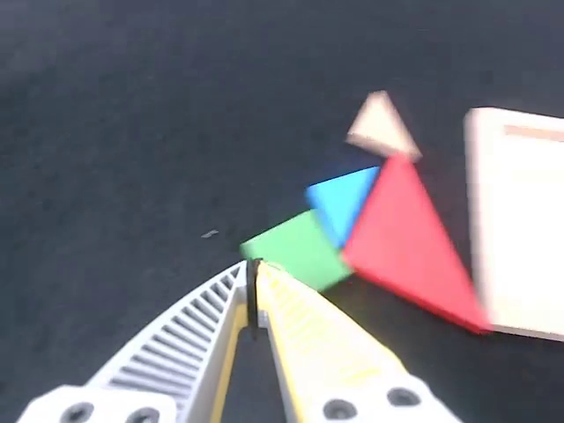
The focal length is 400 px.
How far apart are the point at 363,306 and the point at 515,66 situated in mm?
172

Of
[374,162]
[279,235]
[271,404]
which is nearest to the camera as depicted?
[271,404]

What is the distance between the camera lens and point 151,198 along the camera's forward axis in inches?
7.47

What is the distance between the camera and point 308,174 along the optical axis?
0.646ft

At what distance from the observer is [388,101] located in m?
0.218

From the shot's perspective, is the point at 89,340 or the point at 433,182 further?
the point at 433,182

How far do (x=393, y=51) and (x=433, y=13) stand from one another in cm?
4.5

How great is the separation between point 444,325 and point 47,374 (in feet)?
0.524

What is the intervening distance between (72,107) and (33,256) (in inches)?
3.26

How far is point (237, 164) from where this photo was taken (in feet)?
0.653

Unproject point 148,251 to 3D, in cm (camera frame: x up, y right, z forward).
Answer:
(-1.8, -6.0, 17.8)

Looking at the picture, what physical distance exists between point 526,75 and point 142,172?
0.720 ft

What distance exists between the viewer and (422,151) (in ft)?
0.671

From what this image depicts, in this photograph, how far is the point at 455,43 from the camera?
0.240m

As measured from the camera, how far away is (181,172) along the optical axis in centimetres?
19.7

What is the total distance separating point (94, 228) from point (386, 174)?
139 millimetres

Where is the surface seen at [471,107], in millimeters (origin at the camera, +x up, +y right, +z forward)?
(57, 104, 218)

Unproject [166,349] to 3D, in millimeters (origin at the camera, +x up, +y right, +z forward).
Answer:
(-31, -26, 89)

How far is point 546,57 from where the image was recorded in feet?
0.768

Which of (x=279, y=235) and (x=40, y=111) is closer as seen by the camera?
(x=279, y=235)

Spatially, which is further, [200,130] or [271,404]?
[200,130]

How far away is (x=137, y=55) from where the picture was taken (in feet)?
0.754

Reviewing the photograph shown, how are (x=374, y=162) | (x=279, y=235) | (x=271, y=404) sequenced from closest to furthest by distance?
(x=271, y=404)
(x=279, y=235)
(x=374, y=162)
